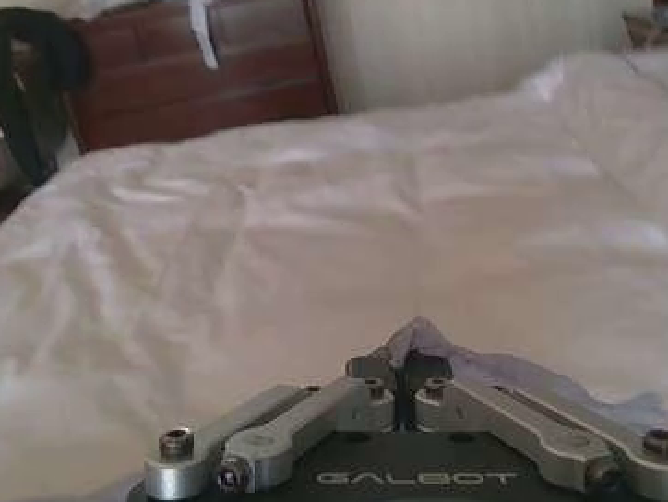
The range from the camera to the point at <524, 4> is 339.6 cm.
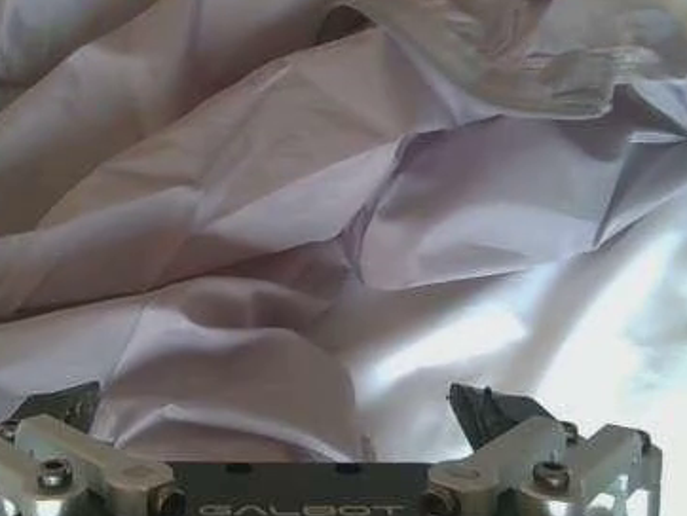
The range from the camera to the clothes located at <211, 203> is 31.8 cm.
